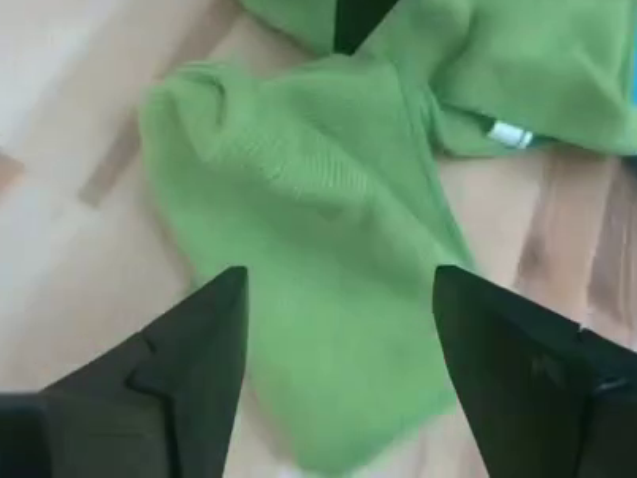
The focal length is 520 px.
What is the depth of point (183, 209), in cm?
19.7
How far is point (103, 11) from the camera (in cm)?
21.9
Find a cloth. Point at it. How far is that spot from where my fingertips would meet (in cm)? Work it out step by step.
Where the fingertips would meet: pixel (343, 282), depth ≈ 10.9 cm
Cloth: pixel (289, 155), depth ≈ 18.7 cm
Forward = object depth - fingertip depth = 18.7 - 10.9 = 7.8 cm
Right of the fingertips ≈ -1.2 cm
Down from the fingertips ≈ -3.3 cm
Total distance = sqrt(forward^2 + right^2 + down^2) = sqrt(7.8^2 + (-1.2)^2 + (-3.3)^2) = 8.6 cm
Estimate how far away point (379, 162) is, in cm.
20.9
